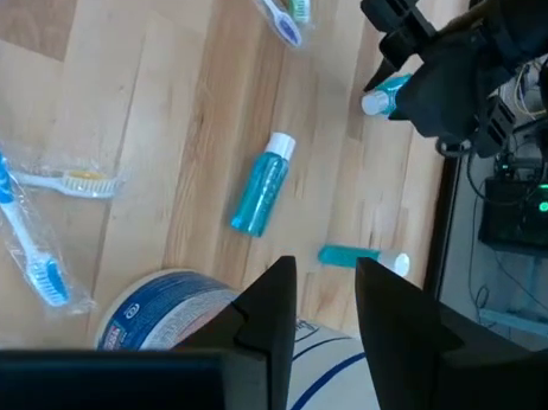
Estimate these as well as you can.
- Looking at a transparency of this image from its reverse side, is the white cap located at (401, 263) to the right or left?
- Left
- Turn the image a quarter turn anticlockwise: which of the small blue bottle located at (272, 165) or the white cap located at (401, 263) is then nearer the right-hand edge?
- The white cap
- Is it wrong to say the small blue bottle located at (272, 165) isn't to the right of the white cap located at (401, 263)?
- No
